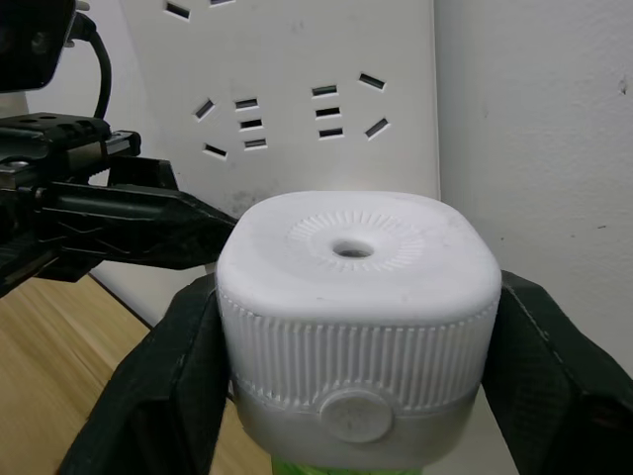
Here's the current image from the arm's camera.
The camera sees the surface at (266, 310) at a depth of 66 mm.
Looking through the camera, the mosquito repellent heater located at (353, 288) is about 67 mm away.
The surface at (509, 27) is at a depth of 121 mm.
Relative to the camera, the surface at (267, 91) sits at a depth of 108 mm.
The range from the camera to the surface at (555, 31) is 115 mm.
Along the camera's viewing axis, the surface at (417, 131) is 108 mm out.
